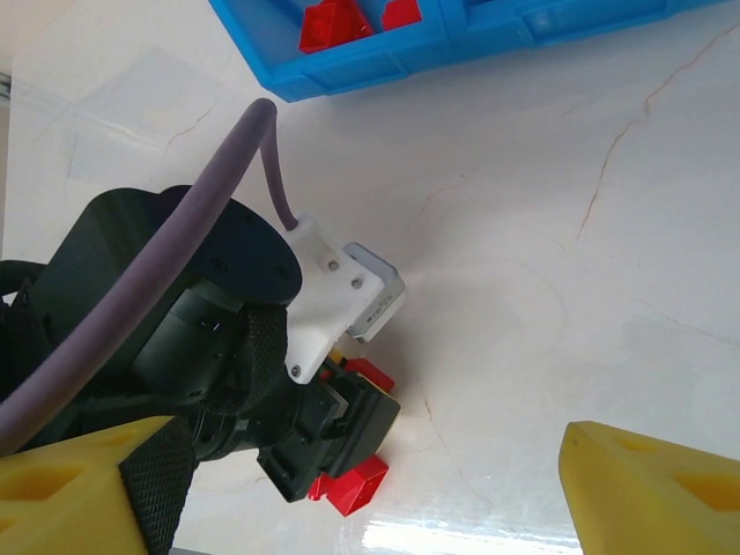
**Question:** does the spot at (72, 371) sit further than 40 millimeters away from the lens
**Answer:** yep

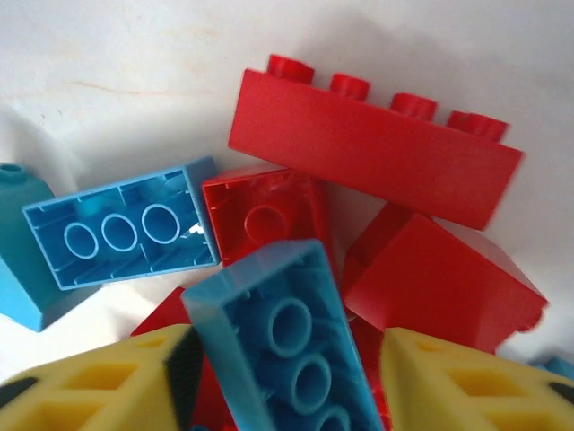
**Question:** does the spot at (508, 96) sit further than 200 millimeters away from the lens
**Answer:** nope

